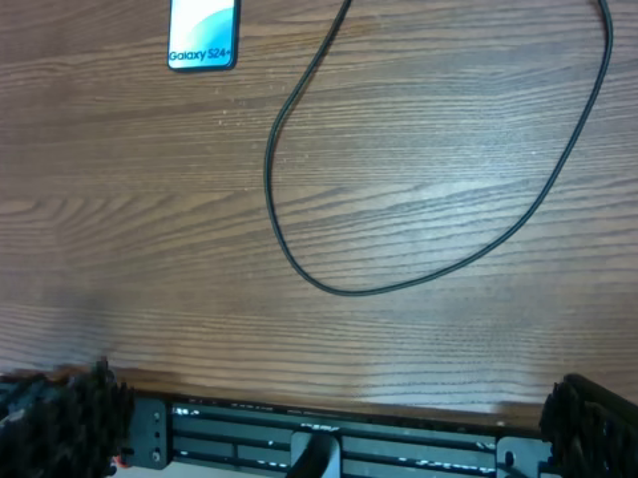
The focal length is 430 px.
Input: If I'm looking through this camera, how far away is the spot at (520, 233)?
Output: The camera is 34.1 cm from the spot at (520, 233).
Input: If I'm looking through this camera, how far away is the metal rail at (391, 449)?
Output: The camera is 35.7 cm from the metal rail at (391, 449).
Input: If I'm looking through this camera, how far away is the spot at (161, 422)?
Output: The camera is 42.5 cm from the spot at (161, 422).
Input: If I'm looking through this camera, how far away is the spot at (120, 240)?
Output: The camera is 47.3 cm from the spot at (120, 240).
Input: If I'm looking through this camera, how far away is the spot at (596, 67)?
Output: The camera is 32.2 cm from the spot at (596, 67).
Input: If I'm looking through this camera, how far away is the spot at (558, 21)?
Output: The camera is 33.0 cm from the spot at (558, 21).
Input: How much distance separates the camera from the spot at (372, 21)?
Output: Looks like 38.1 cm.
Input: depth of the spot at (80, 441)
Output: Close to 8.0 cm.
